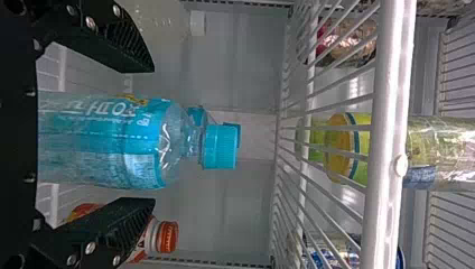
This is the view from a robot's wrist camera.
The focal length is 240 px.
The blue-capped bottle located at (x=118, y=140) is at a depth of 14.0 cm.
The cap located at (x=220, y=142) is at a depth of 16.3 cm.
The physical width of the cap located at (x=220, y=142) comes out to 2.2 cm.
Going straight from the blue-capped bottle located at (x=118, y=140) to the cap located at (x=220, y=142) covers 6.2 cm.
